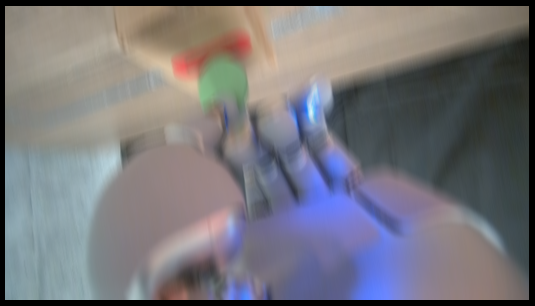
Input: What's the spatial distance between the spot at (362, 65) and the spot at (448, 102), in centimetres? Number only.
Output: 24.8
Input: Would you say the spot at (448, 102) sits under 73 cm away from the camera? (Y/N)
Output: Y.
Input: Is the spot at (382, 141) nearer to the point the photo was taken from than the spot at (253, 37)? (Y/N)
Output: N.
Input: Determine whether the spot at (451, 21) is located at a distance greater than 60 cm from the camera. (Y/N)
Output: N.
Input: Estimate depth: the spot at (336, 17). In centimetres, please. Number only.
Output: 25.1
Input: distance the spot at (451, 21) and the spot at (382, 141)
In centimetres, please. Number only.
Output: 24.0
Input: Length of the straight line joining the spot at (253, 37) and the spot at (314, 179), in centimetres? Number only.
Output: 10.1
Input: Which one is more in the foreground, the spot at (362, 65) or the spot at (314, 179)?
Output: spot at (314, 179)
